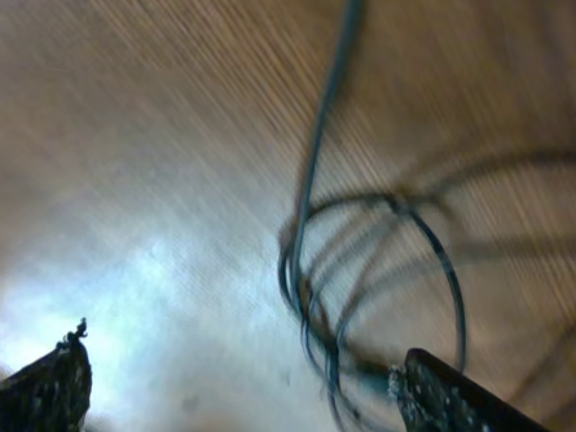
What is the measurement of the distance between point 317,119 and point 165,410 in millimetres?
211

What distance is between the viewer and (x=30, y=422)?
0.066 meters

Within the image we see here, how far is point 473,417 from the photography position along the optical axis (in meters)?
0.072

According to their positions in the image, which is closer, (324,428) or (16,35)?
(16,35)

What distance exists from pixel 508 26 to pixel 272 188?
0.311ft

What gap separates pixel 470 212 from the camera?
17.8cm

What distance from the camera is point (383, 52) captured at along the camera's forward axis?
0.461ft

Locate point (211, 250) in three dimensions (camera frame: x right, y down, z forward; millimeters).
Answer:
(-35, 15, 186)

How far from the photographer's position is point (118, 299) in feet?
0.665

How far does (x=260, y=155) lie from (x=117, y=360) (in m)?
0.153

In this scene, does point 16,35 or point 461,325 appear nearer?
point 16,35

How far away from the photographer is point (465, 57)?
14.2 cm

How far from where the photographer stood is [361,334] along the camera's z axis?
22.0cm

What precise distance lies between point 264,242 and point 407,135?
73mm

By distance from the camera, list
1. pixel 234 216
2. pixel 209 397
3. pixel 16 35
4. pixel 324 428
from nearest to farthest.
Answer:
pixel 16 35
pixel 234 216
pixel 209 397
pixel 324 428

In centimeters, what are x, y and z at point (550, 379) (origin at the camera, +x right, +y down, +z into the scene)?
(14.6, 9.1, 24.4)

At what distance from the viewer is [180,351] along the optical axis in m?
0.226

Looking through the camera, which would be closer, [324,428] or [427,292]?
[427,292]

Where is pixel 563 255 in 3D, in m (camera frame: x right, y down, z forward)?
(0.119, 0.017, 0.192)

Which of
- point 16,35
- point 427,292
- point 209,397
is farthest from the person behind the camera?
point 209,397

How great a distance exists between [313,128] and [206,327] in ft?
0.395

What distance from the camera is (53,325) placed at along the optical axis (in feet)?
0.699

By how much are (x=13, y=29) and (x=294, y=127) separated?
10.0cm
